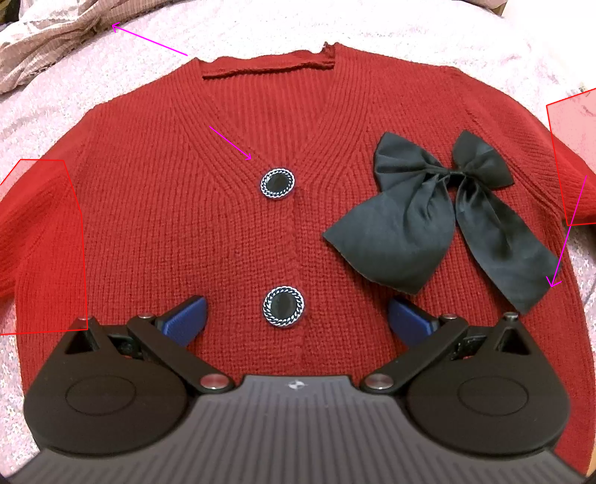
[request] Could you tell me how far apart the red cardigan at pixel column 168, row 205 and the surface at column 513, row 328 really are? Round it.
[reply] 19 centimetres
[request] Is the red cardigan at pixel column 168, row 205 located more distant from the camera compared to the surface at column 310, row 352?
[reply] yep
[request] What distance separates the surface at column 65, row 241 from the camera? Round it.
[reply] 15 centimetres
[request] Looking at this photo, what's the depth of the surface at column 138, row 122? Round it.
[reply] 19 centimetres
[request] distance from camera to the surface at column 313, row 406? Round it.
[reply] 5 centimetres
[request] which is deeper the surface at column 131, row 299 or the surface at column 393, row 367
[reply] the surface at column 131, row 299
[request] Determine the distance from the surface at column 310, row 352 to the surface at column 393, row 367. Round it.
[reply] 7 centimetres
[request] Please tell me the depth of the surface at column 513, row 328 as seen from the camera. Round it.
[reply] 7 centimetres
